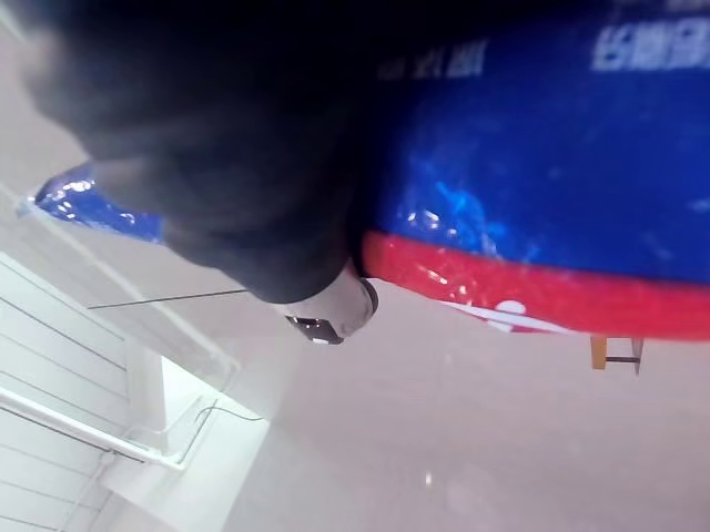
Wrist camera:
What's the depth of point (396, 133) in this frame? No need to be exact. Tell me briefly. Looks like 0.07 meters.
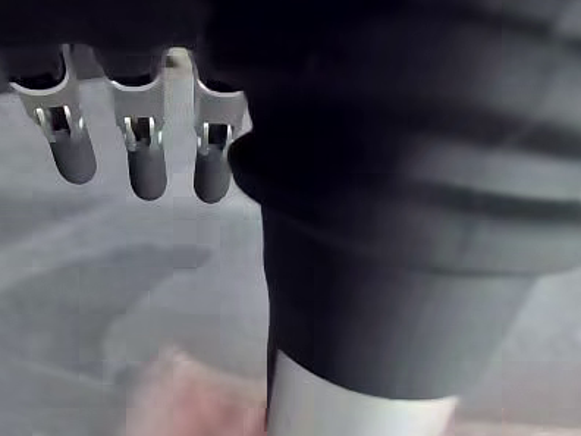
What's the depth of point (533, 306) in this frame? No need to be exact. Tell me briefly. Looks like 0.15 meters.
